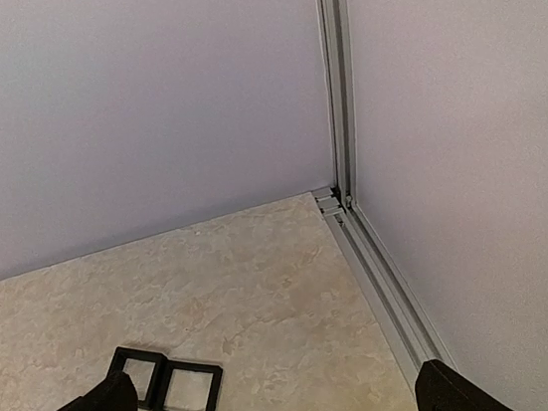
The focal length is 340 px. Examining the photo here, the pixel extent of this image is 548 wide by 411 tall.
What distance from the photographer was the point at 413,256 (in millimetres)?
393

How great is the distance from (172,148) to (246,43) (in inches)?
7.25

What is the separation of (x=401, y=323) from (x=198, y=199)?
0.36 metres

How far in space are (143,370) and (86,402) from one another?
34.3cm

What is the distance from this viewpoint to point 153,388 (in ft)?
1.06

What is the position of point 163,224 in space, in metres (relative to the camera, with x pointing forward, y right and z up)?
(0.555, -0.187, -0.032)

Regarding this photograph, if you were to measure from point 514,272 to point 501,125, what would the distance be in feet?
0.36

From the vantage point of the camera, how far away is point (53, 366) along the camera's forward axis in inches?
14.49

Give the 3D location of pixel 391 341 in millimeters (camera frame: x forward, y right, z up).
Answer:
(343, 132, -152)

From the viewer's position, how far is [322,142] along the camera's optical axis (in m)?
0.53

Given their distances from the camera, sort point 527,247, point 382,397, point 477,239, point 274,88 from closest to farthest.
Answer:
1. point 527,247
2. point 477,239
3. point 382,397
4. point 274,88

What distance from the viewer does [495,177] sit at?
219 mm

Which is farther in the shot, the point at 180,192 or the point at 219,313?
the point at 180,192

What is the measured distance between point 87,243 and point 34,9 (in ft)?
1.30

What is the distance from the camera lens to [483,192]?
0.24 metres

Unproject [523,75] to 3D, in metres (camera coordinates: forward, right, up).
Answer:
(0.162, 0.156, 0.082)

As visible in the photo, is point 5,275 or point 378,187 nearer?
point 378,187

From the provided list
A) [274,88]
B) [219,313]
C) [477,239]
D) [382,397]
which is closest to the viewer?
[477,239]

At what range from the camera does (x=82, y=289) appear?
47.6 cm

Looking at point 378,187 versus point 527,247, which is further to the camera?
point 378,187

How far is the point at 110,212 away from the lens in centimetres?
51.5

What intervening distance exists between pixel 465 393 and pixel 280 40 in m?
0.45

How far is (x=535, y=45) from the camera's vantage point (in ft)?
0.47
